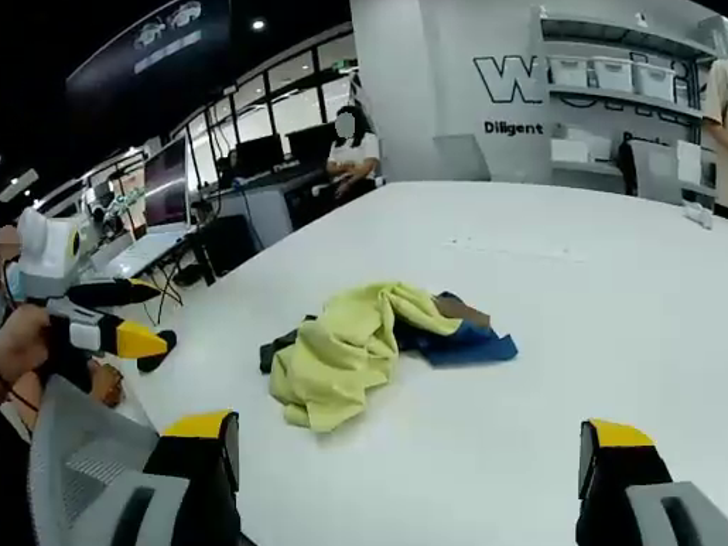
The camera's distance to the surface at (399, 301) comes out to 32.5 centimeters.
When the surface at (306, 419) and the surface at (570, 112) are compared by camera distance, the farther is the surface at (570, 112).
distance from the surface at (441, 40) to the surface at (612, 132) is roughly 173.2 centimeters
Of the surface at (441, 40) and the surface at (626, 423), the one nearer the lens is the surface at (626, 423).
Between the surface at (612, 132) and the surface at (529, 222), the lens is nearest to the surface at (529, 222).
